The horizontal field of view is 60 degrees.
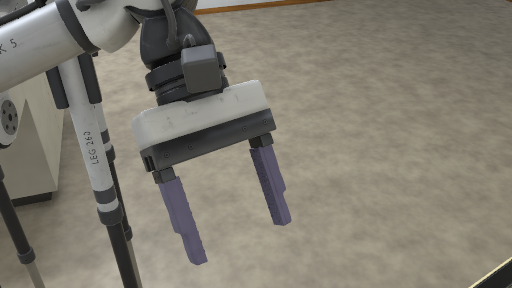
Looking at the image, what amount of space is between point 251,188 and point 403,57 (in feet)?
7.008

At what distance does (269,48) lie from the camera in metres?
3.951

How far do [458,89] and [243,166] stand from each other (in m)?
1.807

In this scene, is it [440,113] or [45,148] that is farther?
[440,113]

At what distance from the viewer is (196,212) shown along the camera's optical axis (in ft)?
7.164

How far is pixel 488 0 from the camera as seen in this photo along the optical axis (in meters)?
5.088

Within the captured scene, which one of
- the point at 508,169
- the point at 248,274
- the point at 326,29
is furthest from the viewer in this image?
the point at 326,29

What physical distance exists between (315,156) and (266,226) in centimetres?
63.9

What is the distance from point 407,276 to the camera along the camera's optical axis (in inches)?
72.63

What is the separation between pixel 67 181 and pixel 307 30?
278.6 cm

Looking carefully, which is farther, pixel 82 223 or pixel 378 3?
pixel 378 3

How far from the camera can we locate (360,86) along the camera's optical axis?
10.849ft

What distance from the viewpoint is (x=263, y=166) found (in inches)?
15.66

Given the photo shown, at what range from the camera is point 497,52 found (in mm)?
3816

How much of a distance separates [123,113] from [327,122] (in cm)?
137.4

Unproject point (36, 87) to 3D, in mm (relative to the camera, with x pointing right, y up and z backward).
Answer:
(-1079, 278, -2176)

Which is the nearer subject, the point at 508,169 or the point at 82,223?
the point at 82,223

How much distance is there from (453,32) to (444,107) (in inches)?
62.04

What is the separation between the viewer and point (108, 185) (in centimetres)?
103.6

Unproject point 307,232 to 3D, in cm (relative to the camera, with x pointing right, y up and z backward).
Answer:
(24.0, -41.2, -206.2)

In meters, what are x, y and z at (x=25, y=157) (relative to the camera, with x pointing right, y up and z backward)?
(-1.075, -0.063, -2.065)

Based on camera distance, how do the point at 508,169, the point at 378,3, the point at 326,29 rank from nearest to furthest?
1. the point at 508,169
2. the point at 326,29
3. the point at 378,3

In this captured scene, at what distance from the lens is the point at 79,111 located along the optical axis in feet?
3.006
